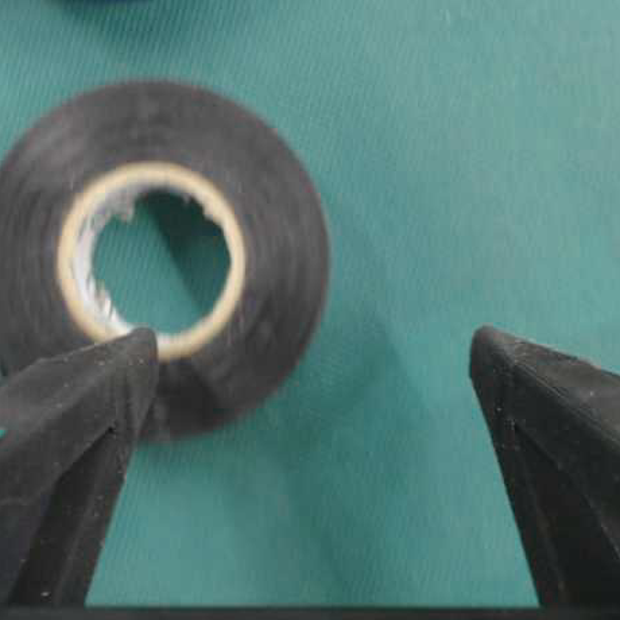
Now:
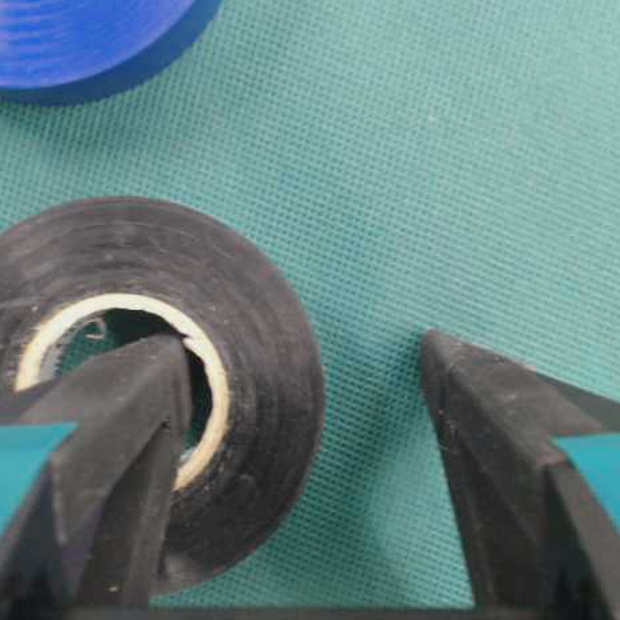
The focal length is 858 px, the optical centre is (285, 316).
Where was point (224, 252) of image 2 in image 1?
[238, 130]
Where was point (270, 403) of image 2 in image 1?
[281, 263]
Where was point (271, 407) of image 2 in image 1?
[283, 266]
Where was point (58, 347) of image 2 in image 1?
[92, 225]
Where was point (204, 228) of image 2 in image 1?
[219, 109]
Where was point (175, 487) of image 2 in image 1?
[200, 340]
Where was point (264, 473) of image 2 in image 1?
[278, 326]
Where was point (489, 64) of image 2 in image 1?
out of view
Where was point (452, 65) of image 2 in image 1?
out of view
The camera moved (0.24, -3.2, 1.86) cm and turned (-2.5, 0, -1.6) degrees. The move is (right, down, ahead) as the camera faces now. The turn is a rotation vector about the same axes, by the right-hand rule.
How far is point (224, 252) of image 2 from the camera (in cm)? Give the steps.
Match in image 1: (238, 130)
Lens distortion: small
With the camera's turn undone = (238, 130) rotated by (2.5, 0, 1.6) degrees = (243, 89)
Parallax in y = 89 - 252 = -163 px
Pixels from centre = 89 - 316 = -227 px
Depth = (focal length × move down - pixels from centre × move ahead) / parallax = (858 × (-3.2) - (-227) × 1.86) / (-163) = (-2745.6 - (-422.22)) / (-163) = -2323.38 / (-163) = 14.3 cm
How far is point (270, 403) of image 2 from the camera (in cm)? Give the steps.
Match in image 1: (281, 263)
Lens distortion: small
With the camera's turn undone = (281, 263) rotated by (2.5, 0, 1.6) degrees = (283, 225)
Parallax in y = 225 - 403 = -178 px
Pixels from centre = 225 - 316 = -91 px
Depth = (focal length × move down - pixels from centre × move ahead) / parallax = (858 × (-3.2) - (-91) × 1.86) / (-178) = (-2745.6 - (-169.26)) / (-178) = -2576.34 / (-178) = 14.5 cm
